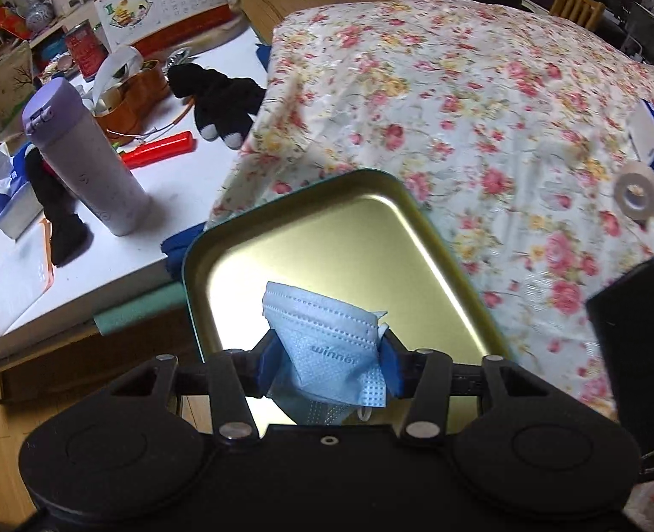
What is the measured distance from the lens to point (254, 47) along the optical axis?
1.483ft

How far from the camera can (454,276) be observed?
0.759 ft

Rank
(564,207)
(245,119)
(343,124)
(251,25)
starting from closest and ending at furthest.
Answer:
(564,207) → (343,124) → (245,119) → (251,25)

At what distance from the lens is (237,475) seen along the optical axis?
4.8 cm

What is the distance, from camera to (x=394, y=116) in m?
0.26

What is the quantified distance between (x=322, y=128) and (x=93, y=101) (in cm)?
33.1

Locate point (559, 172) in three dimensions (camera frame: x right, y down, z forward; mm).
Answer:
(189, -75, 200)

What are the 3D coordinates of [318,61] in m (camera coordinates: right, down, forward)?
(-0.011, -0.250, 0.332)

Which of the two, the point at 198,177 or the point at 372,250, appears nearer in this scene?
the point at 372,250

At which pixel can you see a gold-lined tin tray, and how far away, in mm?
(451, 258), 229 mm

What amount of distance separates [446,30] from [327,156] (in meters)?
0.26

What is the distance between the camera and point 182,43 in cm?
43.7

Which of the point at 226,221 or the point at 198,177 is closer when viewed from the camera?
the point at 226,221

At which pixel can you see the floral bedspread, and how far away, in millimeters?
(456,91), 251 millimeters

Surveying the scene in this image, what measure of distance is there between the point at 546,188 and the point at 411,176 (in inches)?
4.52

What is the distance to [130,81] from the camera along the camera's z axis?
0.33 m

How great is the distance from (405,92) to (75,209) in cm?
41.5

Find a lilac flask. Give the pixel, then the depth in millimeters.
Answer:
(85, 155), 202 millimeters

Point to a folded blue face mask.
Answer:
(328, 339)

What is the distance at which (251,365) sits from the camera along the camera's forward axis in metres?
0.11

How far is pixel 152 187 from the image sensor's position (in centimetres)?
32.1
